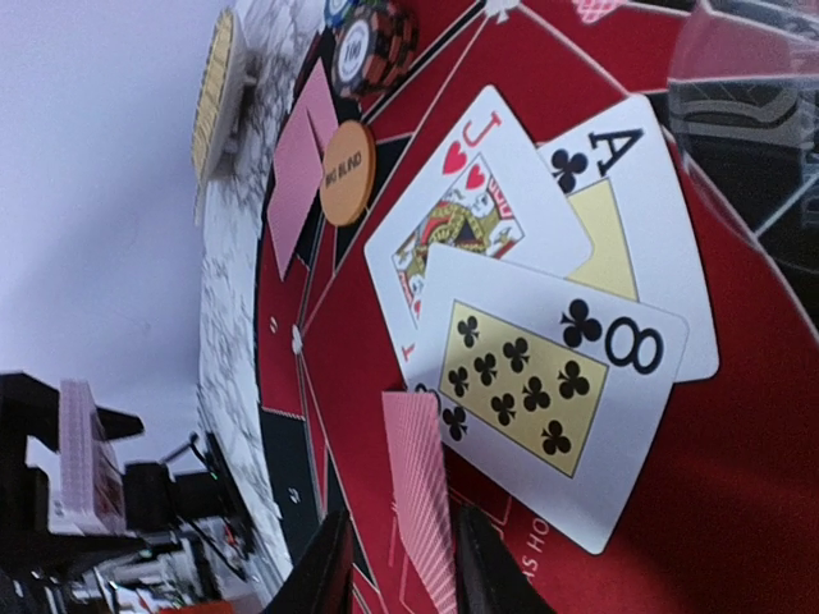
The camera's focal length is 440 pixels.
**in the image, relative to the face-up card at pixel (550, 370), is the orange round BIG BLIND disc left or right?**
Left.

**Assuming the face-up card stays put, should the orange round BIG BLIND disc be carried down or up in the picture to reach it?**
Down.

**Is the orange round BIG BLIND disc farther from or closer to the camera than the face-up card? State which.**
Farther.

